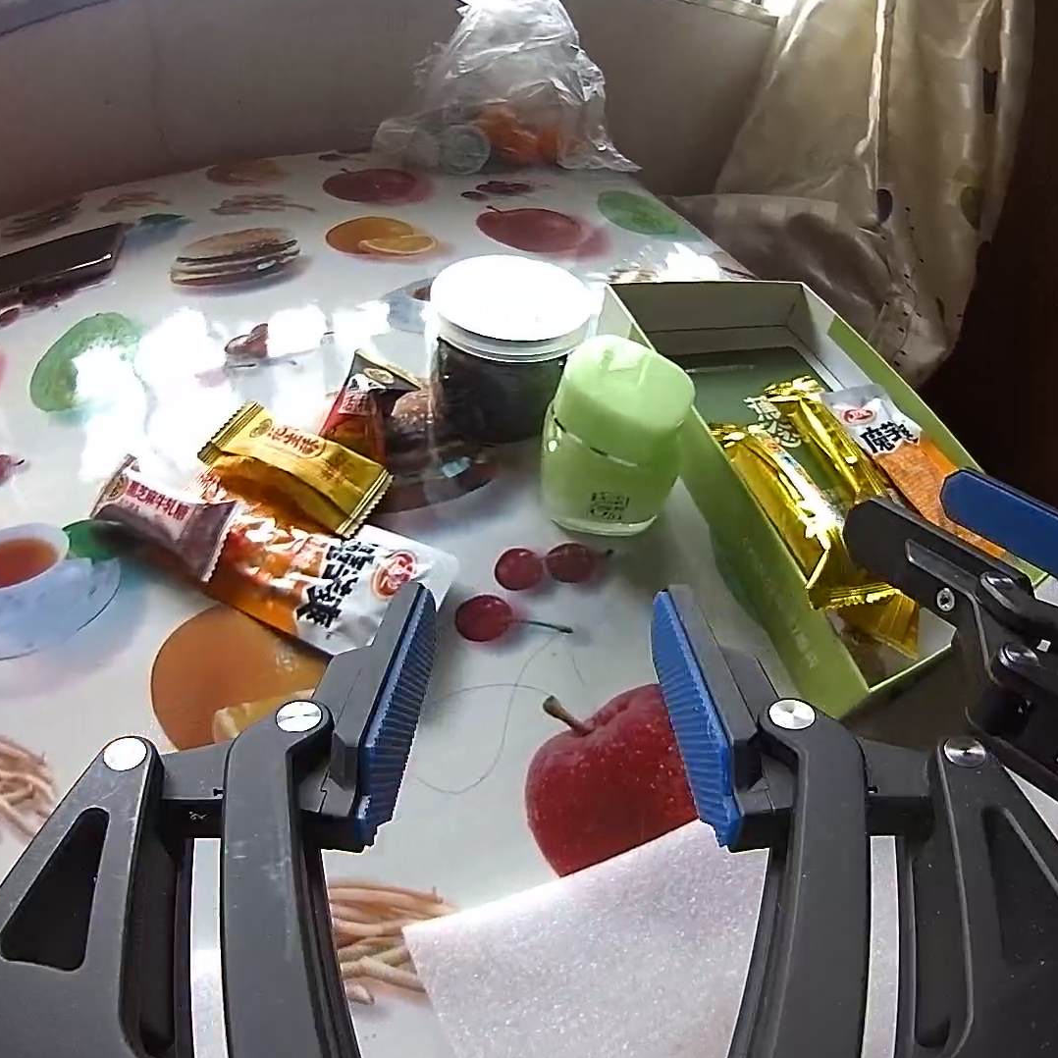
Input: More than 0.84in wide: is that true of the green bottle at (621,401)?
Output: yes
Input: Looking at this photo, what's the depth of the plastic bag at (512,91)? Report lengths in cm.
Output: around 46cm
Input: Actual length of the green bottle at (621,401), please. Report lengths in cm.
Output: around 8cm
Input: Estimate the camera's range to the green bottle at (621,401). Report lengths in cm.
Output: around 21cm
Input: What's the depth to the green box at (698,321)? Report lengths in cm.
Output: around 35cm
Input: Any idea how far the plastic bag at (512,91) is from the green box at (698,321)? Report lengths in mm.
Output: around 285mm
